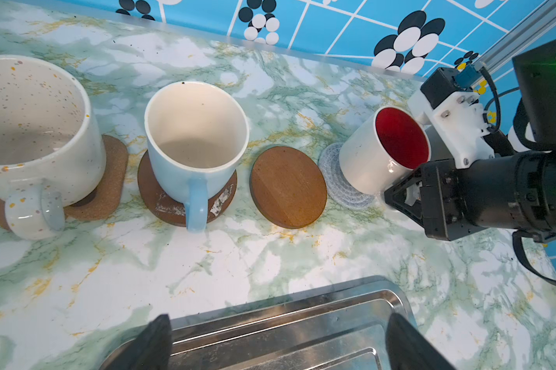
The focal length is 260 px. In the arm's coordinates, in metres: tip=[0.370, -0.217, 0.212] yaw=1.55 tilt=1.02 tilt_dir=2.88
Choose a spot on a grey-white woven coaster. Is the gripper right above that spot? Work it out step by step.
Grey-white woven coaster: pixel (333, 178)
Going straight down, the gripper lands at: (200, 332)
Offset right in the image ≈ 0.164 m
Offset up in the image ≈ 0.184 m
Image right, in the arm's axes = (cos(yaw), sin(yaw)) = (cos(1.55), sin(1.55)) = (0.021, 1.000)
Image up, in the arm's axes = (-sin(yaw), cos(yaw)) = (-1.000, 0.021)
Move = offset right × image right + offset up × image up = 0.164 × (0.021, 1.000) + 0.184 × (-1.000, 0.021) = (-0.181, 0.168) m
New position = tip + move = (0.370, -0.217) + (-0.181, 0.168) = (0.189, -0.049) m
Distance to move = √((-0.181)² + 0.168²) = 0.247 m
Lined up (within 0.02 m)? 0.247 ≥ 0.02, so no
